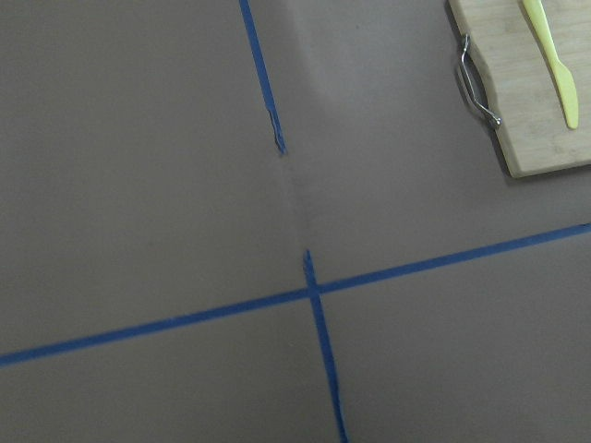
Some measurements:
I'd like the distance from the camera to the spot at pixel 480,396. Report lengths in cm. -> The camera is 41.3 centimeters from the spot at pixel 480,396.
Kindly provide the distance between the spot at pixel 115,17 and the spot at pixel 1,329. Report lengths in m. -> Just about 0.371 meters.
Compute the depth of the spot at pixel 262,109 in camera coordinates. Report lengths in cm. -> It's roughly 48.6 centimeters from the lens.
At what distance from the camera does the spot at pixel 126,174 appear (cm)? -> Roughly 46.0 centimeters from the viewpoint.
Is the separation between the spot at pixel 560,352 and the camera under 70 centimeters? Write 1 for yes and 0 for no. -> 1
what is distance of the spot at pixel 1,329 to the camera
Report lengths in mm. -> It's 414 millimeters away.
